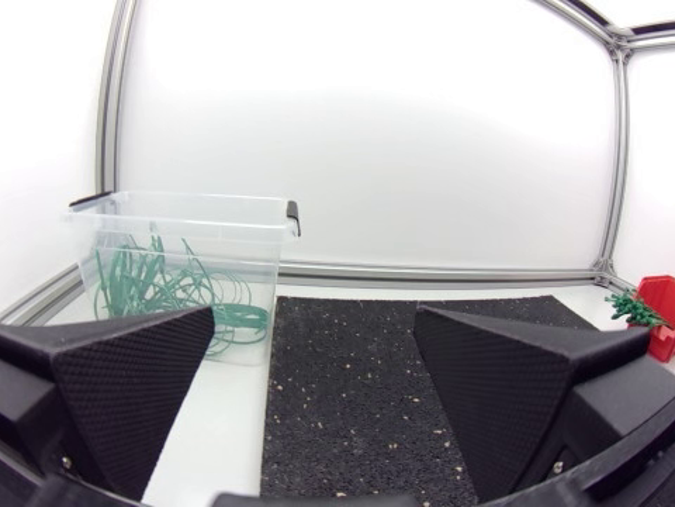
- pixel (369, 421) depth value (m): 0.28
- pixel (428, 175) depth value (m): 0.63
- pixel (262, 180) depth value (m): 0.59
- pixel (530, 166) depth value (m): 0.66
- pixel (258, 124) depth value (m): 0.55
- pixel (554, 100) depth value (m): 0.61
